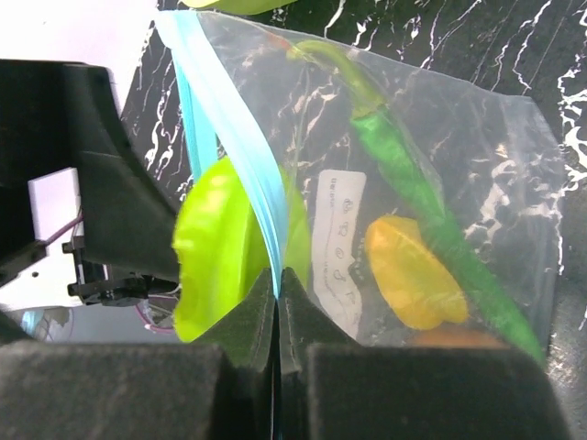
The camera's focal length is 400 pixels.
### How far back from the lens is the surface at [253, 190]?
Around 11.7cm

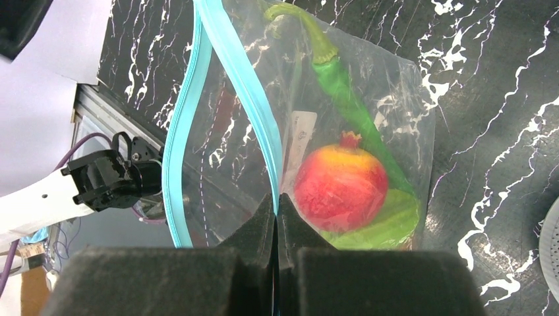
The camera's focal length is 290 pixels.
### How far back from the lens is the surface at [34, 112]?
Around 59.8cm

